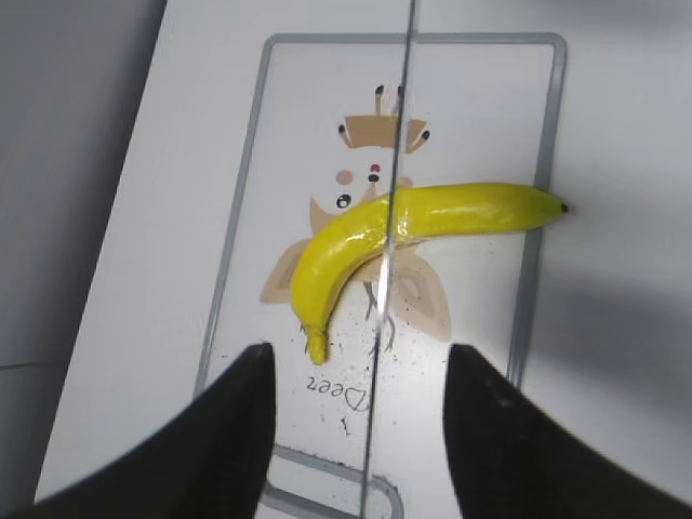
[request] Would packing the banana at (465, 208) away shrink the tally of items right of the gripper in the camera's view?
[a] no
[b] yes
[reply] b
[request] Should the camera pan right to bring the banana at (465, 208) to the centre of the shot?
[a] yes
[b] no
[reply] a
